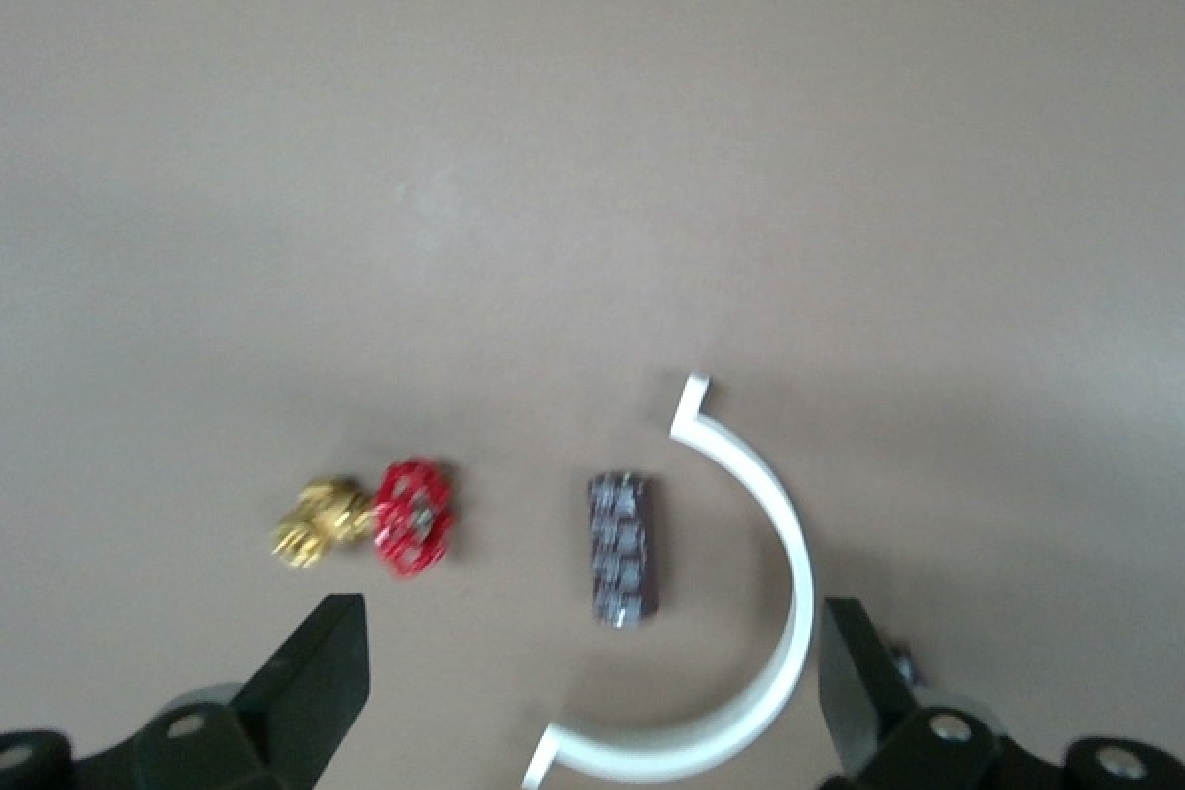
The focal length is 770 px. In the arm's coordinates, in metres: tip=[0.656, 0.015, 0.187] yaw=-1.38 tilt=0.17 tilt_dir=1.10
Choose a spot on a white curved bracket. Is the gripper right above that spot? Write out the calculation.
White curved bracket: at (681, 751)
Going straight down, the gripper lands at: (675, 487)
Gap right in the picture ≈ 0.003 m
Gap up in the picture ≈ -0.114 m
Picture right, in the arm's axes = (cos(yaw), sin(yaw)) = (cos(-1.38), sin(-1.38)) = (0.190, -0.982)
Picture up, in the arm's axes = (-sin(yaw), cos(yaw)) = (0.982, 0.190)
Move = gap right * picture right + gap up * picture up = 0.003 * (0.190, -0.982) + (-0.114) * (0.982, 0.190) = (-0.111, -0.025) m
New position = tip + move = (0.656, 0.015) + (-0.111, -0.025) = (0.545, -0.010) m
Distance to move = sqrt((-0.111)^2 + (-0.025)^2) = 0.114 m
Lined up (within 0.02 m)? 0.114 >= 0.02, so no
